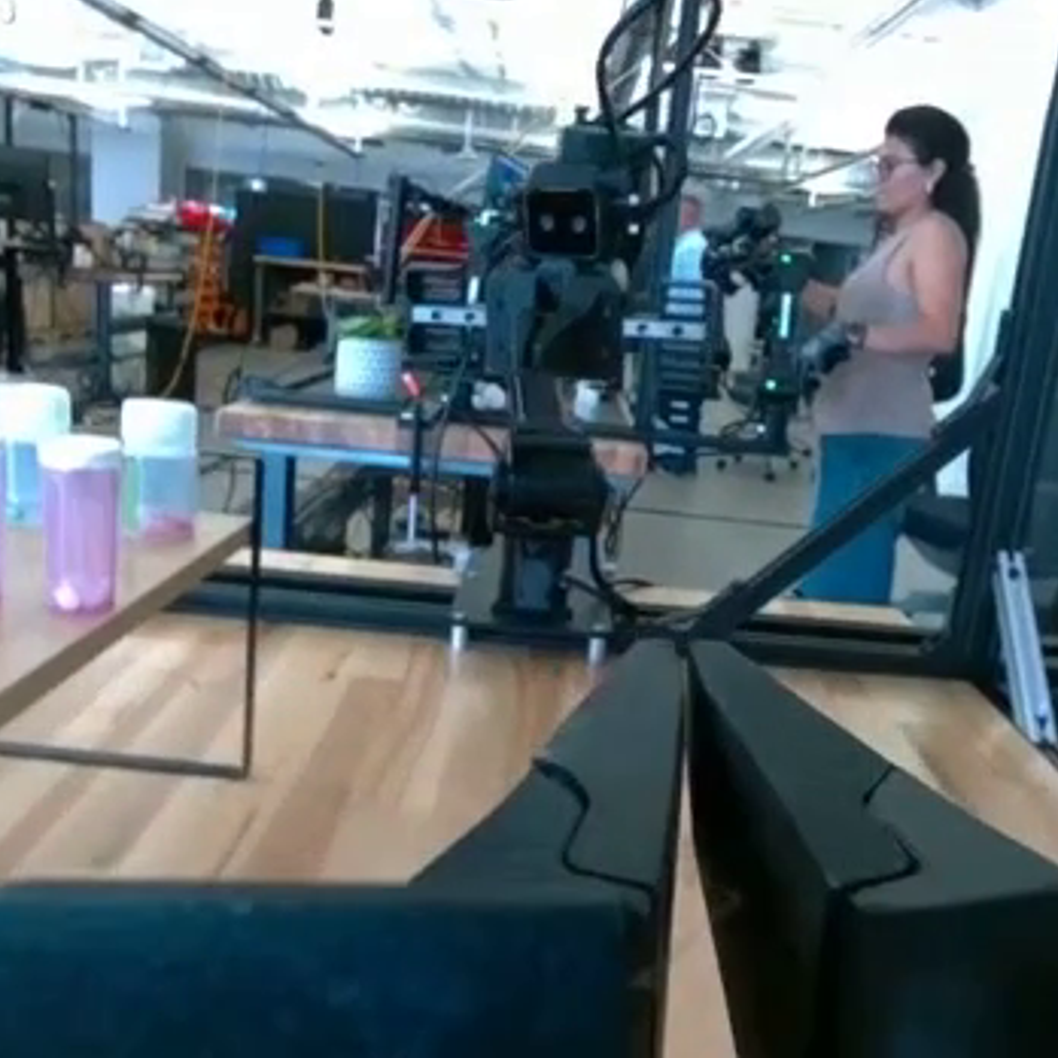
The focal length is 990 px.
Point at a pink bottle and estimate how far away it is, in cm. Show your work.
Pixel: (77, 454)
Opposite edges: (79, 436), (79, 612)
Size in the image = 612 - 436 = 176 px
True size: about 6.3 cm
Depth = focal length * true size / size in the image = 990 * 6.3 / 176 = 35.4 cm
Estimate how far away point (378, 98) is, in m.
4.298
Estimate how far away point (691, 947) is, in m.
0.432
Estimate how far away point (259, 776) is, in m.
0.535
